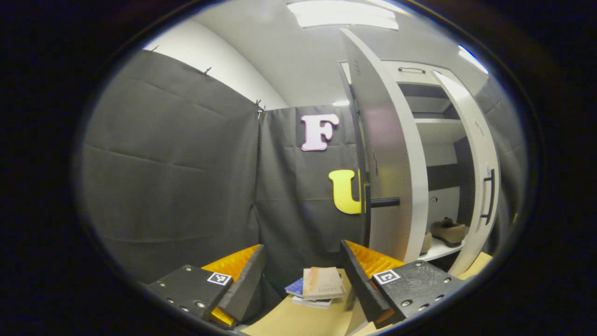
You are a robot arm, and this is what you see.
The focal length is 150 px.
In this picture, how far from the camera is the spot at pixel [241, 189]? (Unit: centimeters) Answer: 98.8 centimeters
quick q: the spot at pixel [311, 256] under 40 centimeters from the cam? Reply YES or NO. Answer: NO
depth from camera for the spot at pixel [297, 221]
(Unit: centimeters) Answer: 100.2 centimeters
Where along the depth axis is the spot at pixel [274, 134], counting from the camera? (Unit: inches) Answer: 47.4 inches
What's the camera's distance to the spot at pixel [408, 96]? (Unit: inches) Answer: 15.5 inches
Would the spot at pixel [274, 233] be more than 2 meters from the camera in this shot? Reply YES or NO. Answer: NO
